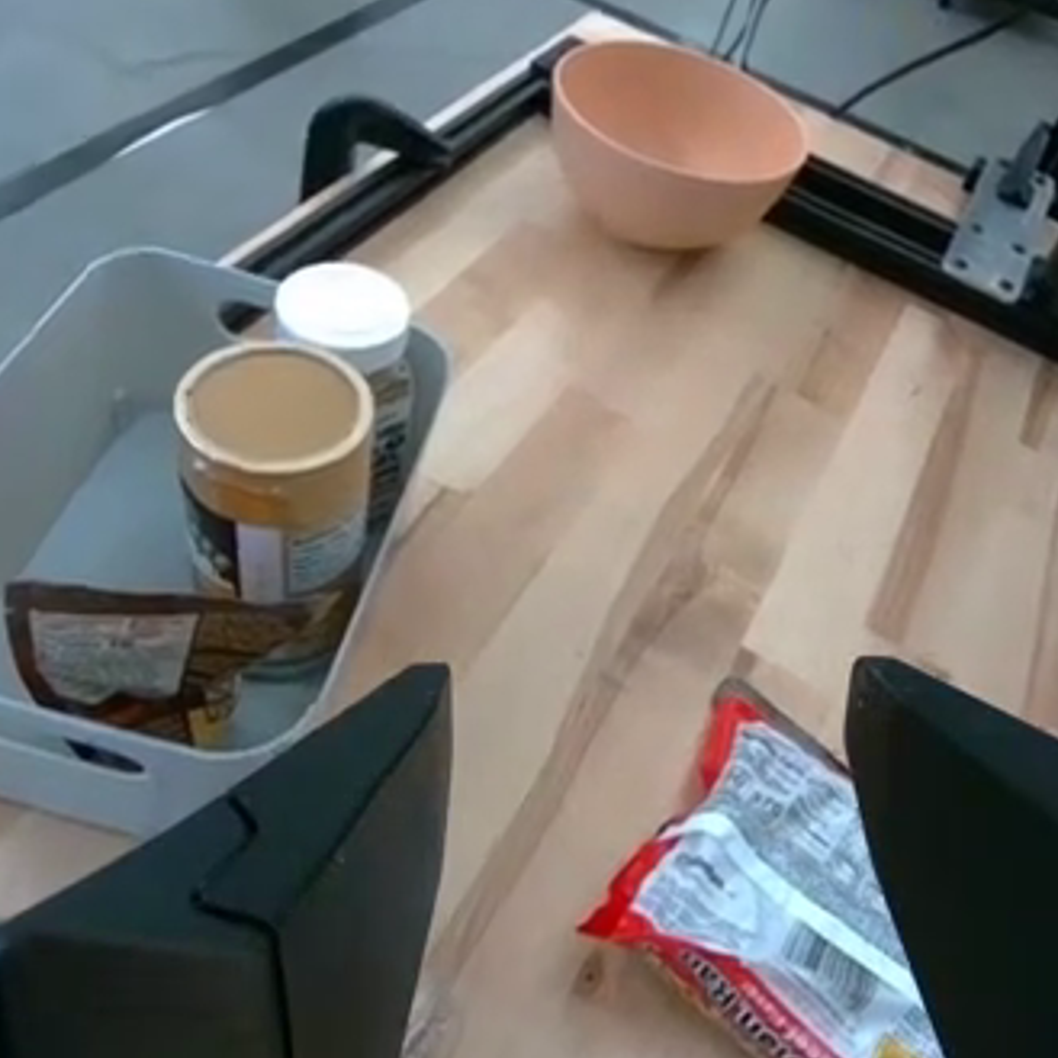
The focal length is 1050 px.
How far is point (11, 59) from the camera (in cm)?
214.1
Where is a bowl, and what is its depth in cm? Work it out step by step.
Position in the image: (676, 133)
Edge pixels: (554, 144), (808, 144)
Apparent span = 808 - 554 = 254 px
Physical span ~ 14.6 cm
Distance from the camera = focal length * physical span / apparent span = 1050 * 14.6 / 254 = 60.4 cm
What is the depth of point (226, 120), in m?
2.152
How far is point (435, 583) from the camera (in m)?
0.425
